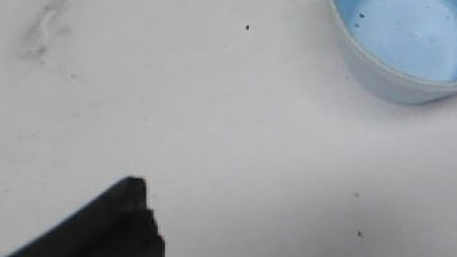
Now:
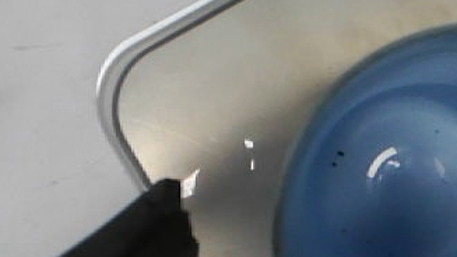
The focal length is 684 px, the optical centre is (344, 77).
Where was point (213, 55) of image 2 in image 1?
out of view
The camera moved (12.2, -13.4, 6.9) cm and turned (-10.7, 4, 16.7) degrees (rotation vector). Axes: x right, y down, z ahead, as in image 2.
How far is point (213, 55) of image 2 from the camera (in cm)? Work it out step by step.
Same point in image 1: out of view, so can't triangulate
Depth by eye: about 20.0 cm
